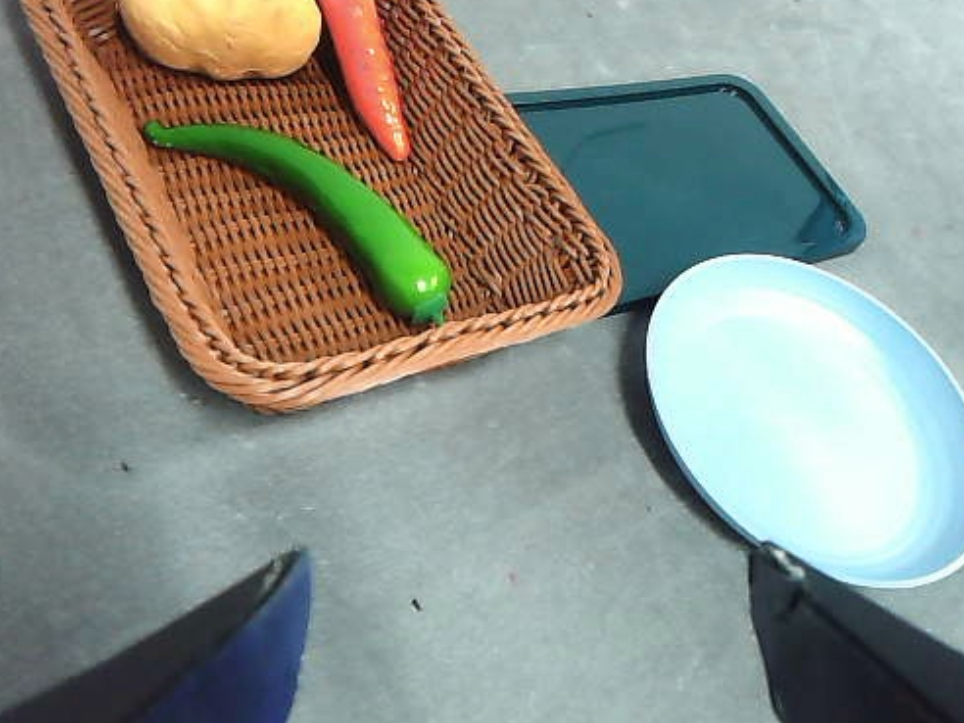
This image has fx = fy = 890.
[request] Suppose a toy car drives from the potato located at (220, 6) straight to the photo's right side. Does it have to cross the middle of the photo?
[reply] yes
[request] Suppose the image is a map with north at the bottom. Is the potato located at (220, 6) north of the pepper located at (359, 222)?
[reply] no
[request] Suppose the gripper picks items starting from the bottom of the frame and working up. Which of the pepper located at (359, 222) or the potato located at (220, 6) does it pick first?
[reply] the pepper
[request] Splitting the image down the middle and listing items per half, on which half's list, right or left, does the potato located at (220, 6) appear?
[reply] left
